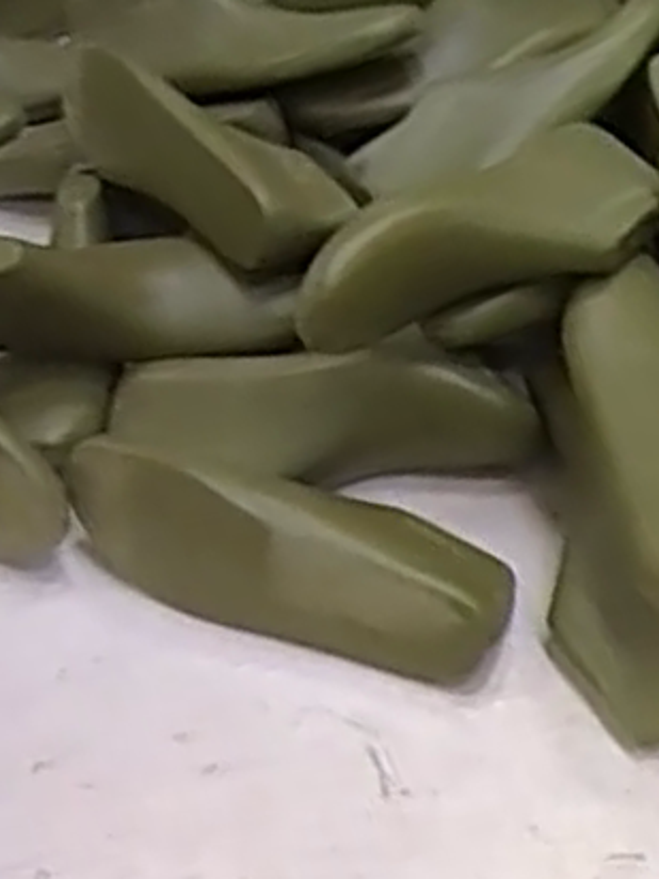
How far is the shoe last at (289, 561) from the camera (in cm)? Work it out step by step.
Edges: (66, 482), (512, 609)
True size ≈ 25.1 cm
Apparent size = √((512 − 66)² + (609 − 482)²) = 464 px
Focal length ≈ 1520 px
Distance from the camera = focal length × true size ÷ apparent size = 1520 × 25.1 ÷ 464 = 82.2 cm
